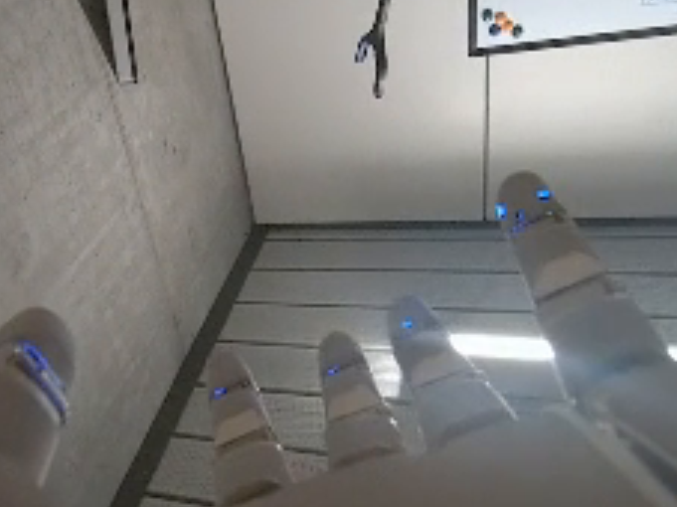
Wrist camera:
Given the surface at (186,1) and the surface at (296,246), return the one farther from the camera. The surface at (296,246) is further.
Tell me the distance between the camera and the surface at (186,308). Somewhere near 2.11 meters.
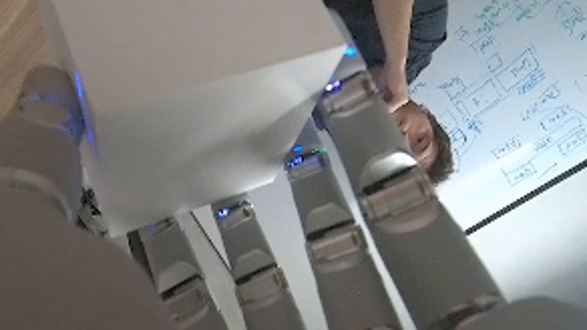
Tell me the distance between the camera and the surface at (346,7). Somewhere near 1.31 meters.
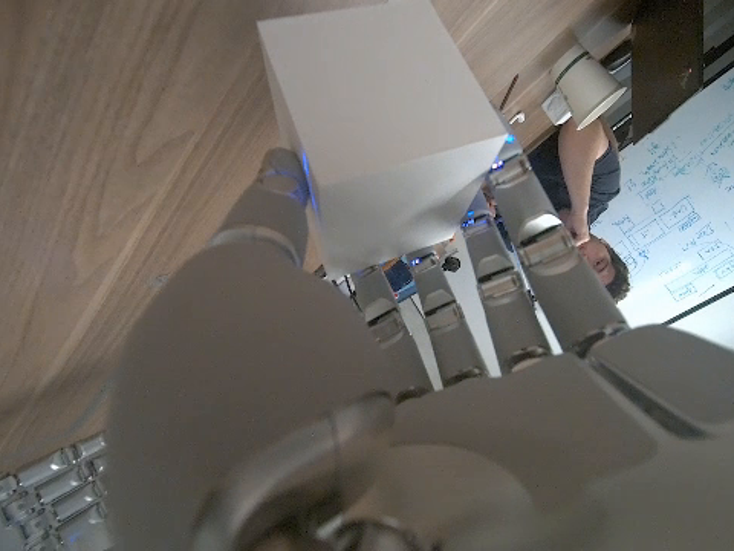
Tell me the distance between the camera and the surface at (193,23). Somewhere near 0.18 meters.
